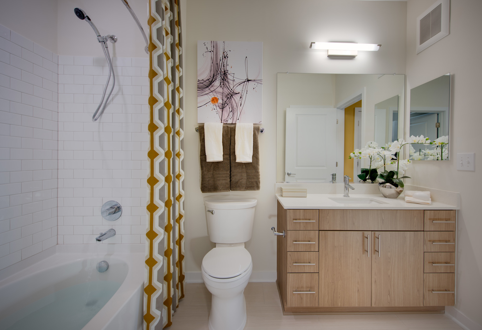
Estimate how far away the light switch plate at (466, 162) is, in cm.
129.9
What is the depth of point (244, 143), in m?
1.69
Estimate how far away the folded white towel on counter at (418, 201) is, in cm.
144.0
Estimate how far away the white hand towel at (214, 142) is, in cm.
167.1
